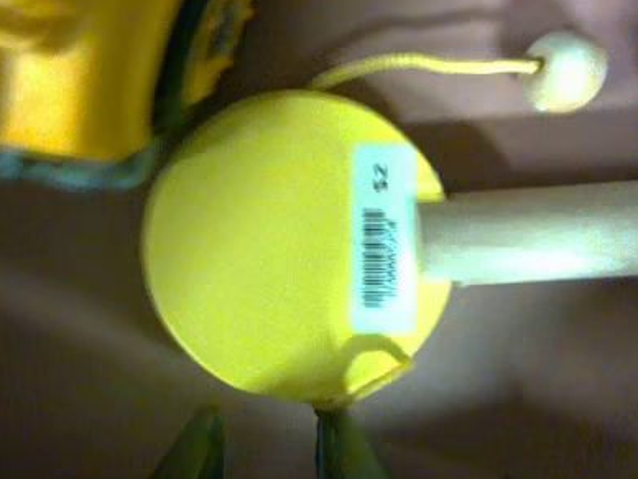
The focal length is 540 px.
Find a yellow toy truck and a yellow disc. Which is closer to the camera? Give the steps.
Yellow toy truck: at (38, 51), depth ≈ 5.3 cm
Yellow disc: at (247, 232), depth ≈ 8.8 cm
Compare the depths: 5.3 < 8.8
Closer: yellow toy truck
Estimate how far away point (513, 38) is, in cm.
8.7
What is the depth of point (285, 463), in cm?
11.5
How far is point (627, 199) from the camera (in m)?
0.082
